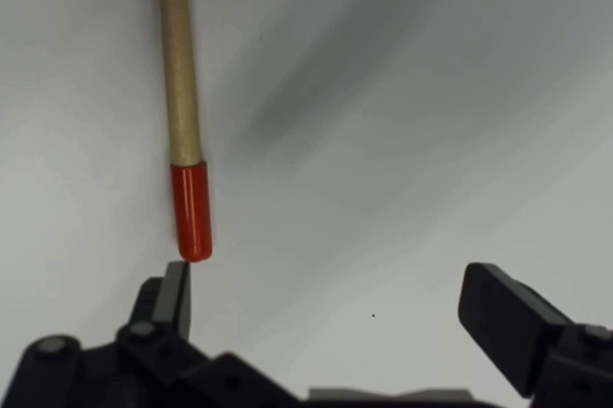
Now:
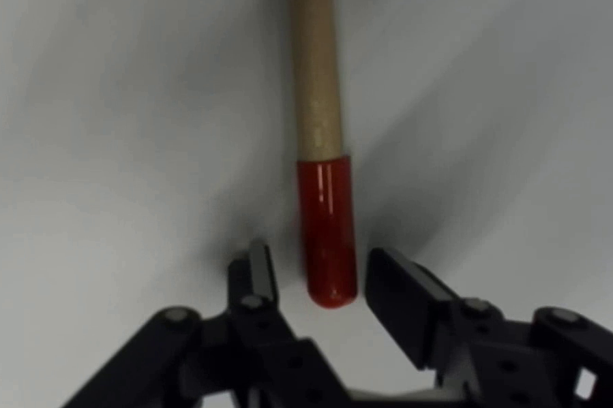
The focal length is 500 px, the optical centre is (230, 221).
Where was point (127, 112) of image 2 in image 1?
[49, 123]
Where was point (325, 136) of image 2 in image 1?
[187, 150]
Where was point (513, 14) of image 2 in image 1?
[316, 71]
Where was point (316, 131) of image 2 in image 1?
[184, 145]
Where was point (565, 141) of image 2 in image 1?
[350, 155]
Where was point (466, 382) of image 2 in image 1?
on the gripper
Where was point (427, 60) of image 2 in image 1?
[261, 97]
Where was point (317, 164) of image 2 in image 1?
[182, 168]
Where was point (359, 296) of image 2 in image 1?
[216, 253]
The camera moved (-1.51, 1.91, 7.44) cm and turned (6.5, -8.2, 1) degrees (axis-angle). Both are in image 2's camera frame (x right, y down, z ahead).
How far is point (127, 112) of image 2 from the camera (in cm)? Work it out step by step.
Match in image 1: (49, 123)
Lens distortion: small
Corrected for the turn = (49, 123) rotated by (-6.5, 8.2, -1) degrees = (127, 186)
Parallax in y = 186 - 112 = 74 px
Pixels from centre = 186 - 221 = -35 px
Depth = (focal length · move down - pixels from centre · move ahead) / parallax = (500 · 1.91 - (-35) · 7.44) / 74 = (955 - (-260.4)) / 74 = 1215.4 / 74 = 16.4 cm
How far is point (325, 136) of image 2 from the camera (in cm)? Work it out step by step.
Match in image 1: (187, 150)
Lens distortion: small
Corrected for the turn = (187, 150) rotated by (-6.5, 8.2, -1) degrees = (258, 208)
Parallax in y = 208 - 136 = 72 px
Pixels from centre = 208 - 221 = -13 px
Depth = (focal length · move down - pixels from centre · move ahead) / parallax = (500 · 1.91 - (-13) · 7.44) / 72 = (955 - (-96.72)) / 72 = 1051.72 / 72 = 14.6 cm
